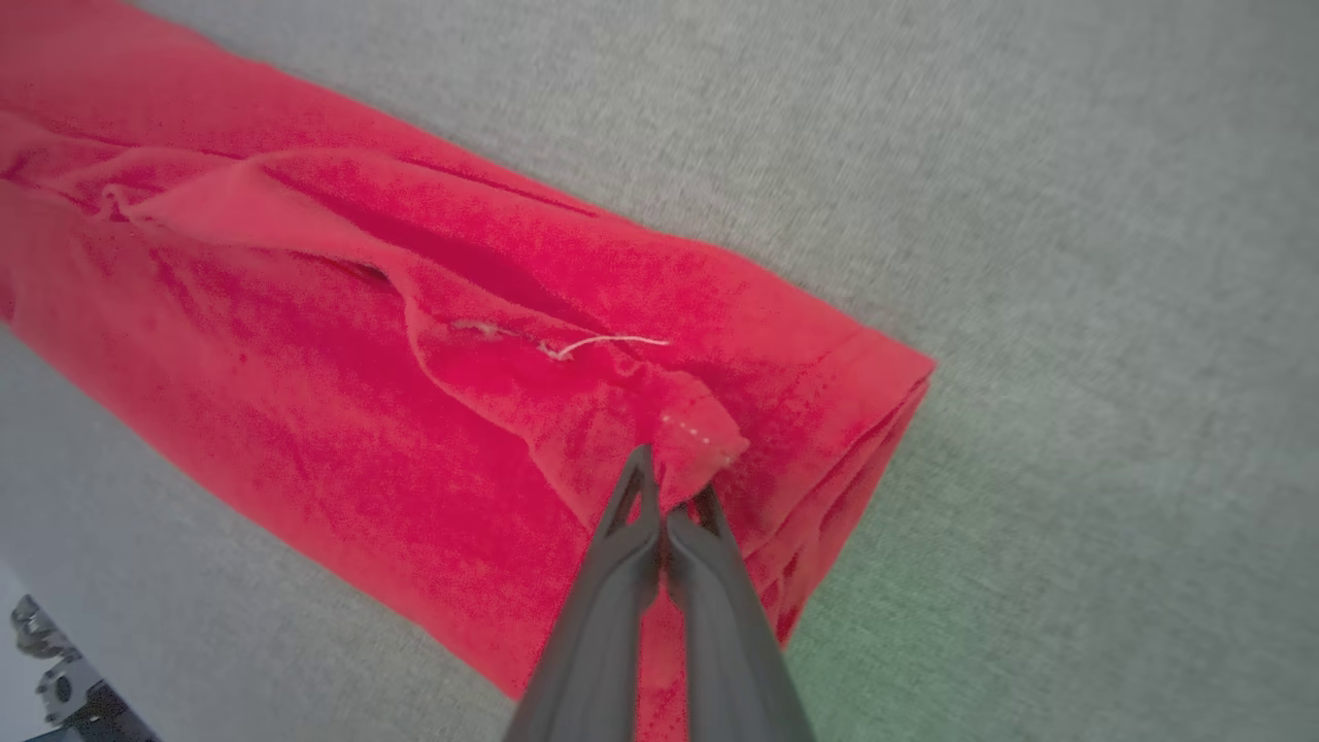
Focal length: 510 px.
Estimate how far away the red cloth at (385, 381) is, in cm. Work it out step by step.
Real size ~ 13.5 cm
Opposite edges: (313, 558), (478, 157)
Size in pixels = sqrt((478 - 313)**2 + (558 - 157)**2) = 434 px
Depth = focal length * real size / size in pixels = 510 * 13.5 / 434 = 15.9 cm
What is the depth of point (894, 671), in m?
0.123
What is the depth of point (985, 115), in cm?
13.5
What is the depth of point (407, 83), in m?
0.169
